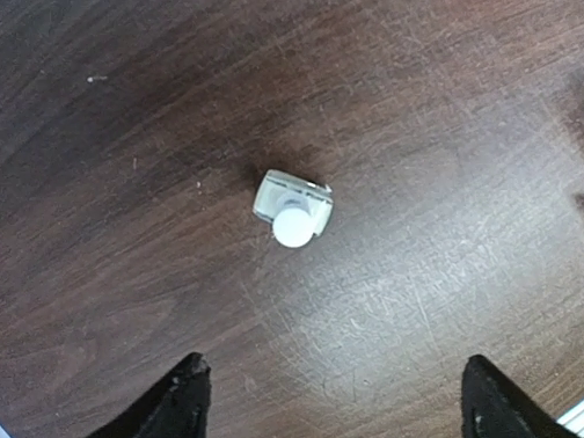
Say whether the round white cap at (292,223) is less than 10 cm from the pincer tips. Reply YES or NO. YES
